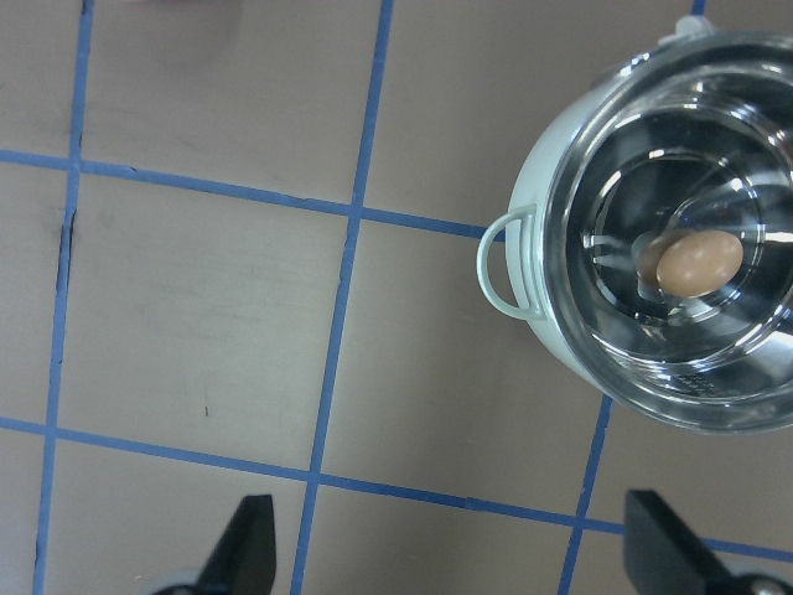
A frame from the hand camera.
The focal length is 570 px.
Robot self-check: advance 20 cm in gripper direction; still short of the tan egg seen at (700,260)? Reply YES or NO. YES
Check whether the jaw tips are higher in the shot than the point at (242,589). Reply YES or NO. YES
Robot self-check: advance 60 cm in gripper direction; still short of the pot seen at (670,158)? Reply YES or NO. NO
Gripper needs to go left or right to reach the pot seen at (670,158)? right
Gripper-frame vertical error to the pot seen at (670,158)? up by 13.3 cm
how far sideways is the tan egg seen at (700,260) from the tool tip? right by 19.7 cm
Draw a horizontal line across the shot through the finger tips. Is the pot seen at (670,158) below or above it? above
